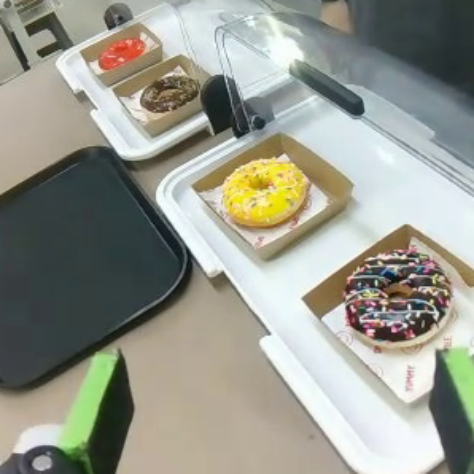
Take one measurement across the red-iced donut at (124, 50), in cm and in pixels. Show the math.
Real span ≈ 8.2 cm
Edges: (99, 63), (142, 42)
Apparent span = sqrt((142 - 99)^2 + (63 - 42)^2) = 48 px
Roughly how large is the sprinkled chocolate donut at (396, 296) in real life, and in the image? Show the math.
Real span ≈ 8.8 cm
Edges: (344, 298), (450, 298)
Apparent span = 450 - 344 = 106 px
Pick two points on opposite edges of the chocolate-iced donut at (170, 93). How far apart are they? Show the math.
Real span ≈ 8.4 cm
Edges: (143, 106), (194, 80)
Apparent span = sqrt((194 - 143)^2 + (106 - 80)^2) = 57 px
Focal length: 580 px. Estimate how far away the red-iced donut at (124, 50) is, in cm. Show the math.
Distance from the camera = focal length * real span / apparent span = 580 * 8.2 / 48 = 99.1 cm
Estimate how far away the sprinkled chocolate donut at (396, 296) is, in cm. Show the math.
Distance from the camera = focal length * real span / apparent span = 580 * 8.8 / 106 = 48.2 cm
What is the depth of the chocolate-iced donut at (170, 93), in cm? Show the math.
Distance from the camera = focal length * real span / apparent span = 580 * 8.4 / 57 = 85.5 cm
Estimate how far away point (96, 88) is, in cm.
93.1
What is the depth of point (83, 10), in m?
3.675
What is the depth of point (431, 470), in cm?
37.8
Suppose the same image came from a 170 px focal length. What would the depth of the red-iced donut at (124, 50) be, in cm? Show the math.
Distance from the camera = focal length * real span / apparent span = 170 * 8.2 / 48 = 29.0 cm
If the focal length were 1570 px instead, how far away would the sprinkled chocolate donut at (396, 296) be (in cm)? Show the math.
Distance from the camera = focal length * real span / apparent span = 1570 * 8.8 / 106 = 130.3 cm
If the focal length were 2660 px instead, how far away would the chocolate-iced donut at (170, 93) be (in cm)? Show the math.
Distance from the camera = focal length * real span / apparent span = 2660 * 8.4 / 57 = 392.0 cm
